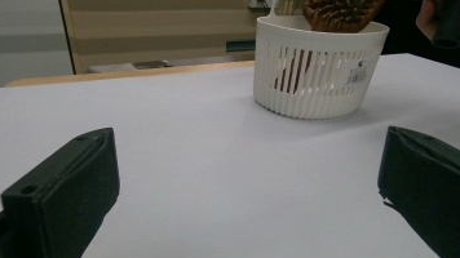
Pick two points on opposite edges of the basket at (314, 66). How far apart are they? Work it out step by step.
Physical size: about 14.0 cm
Edge pixels: (257, 28), (372, 71)
Size in pixels = sqrt((372 - 257)^2 + (71 - 28)^2) = 123 px
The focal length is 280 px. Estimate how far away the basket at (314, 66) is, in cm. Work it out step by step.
Depth = focal length * physical size / size in pixels = 280 * 14.0 / 123 = 31.9 cm
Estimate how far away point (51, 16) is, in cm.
119.1
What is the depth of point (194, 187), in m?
0.220
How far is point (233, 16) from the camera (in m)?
1.541
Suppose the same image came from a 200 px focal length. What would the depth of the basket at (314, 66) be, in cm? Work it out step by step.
Depth = focal length * physical size / size in pixels = 200 * 14.0 / 123 = 22.8 cm
